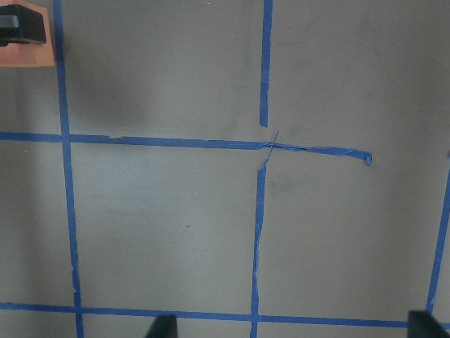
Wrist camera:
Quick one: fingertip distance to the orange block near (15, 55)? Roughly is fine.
Estimated at 16 in.

